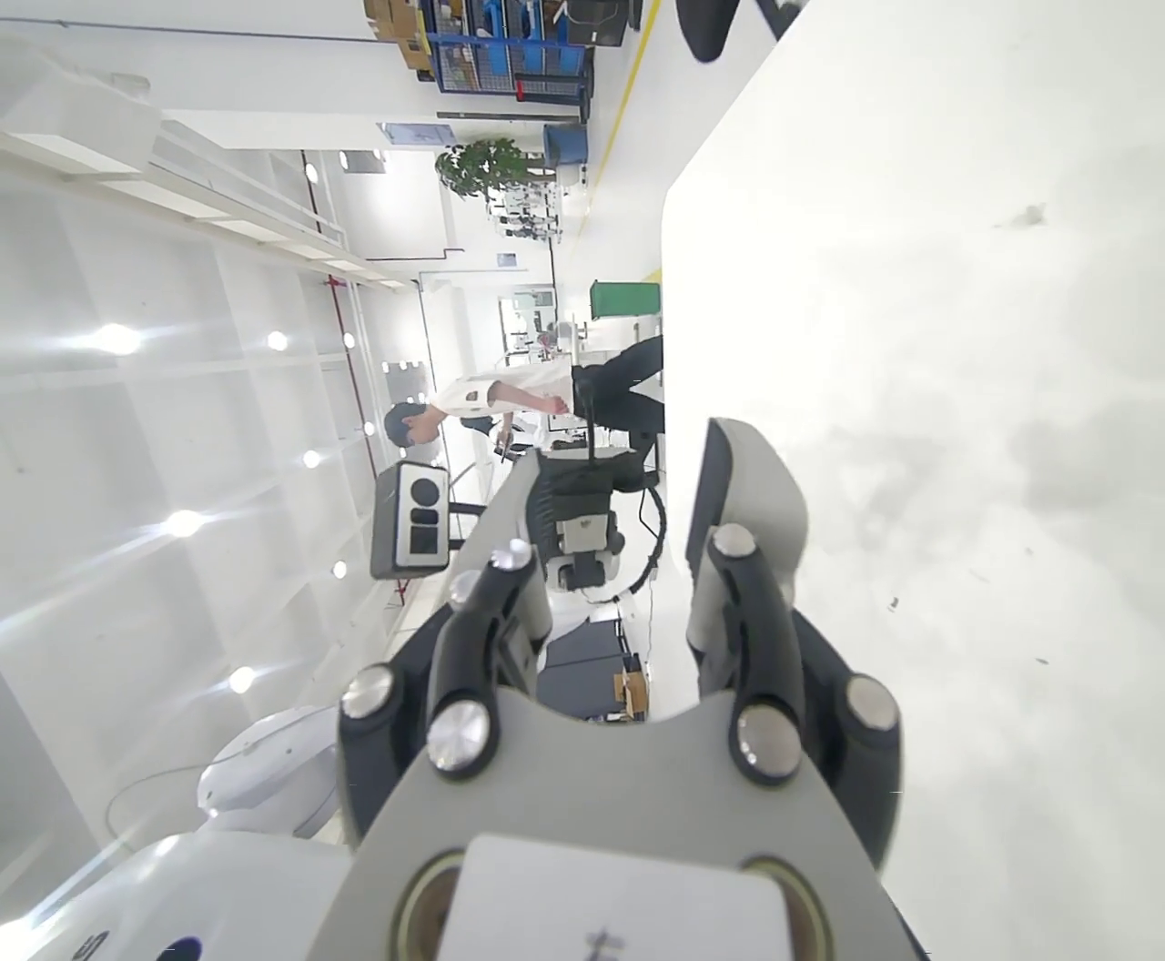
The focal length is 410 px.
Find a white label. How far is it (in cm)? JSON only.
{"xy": [528, 899], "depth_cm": 4.4}
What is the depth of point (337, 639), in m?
5.00
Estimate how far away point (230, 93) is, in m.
3.68
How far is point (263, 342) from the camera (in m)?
4.61
